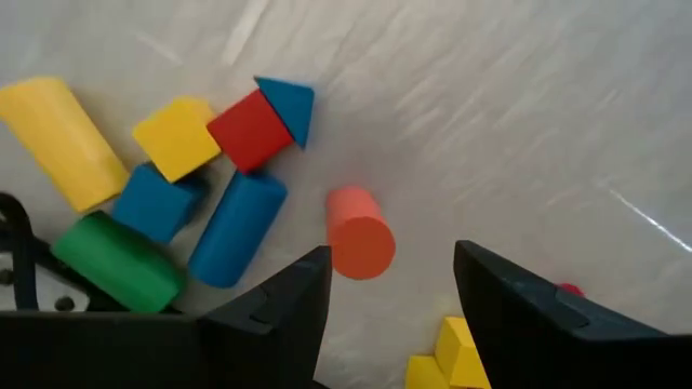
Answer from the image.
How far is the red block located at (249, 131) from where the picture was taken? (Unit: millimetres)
Approx. 159 millimetres.

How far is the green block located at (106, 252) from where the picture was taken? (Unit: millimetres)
Approx. 173 millimetres.

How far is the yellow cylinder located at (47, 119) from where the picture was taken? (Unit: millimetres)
Approx. 157 millimetres.

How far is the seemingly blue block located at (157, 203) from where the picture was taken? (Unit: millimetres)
Approx. 165 millimetres.

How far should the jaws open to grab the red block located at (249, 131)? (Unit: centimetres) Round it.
Approx. 3 centimetres.

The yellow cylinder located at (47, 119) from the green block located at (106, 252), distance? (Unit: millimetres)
Approx. 67 millimetres.

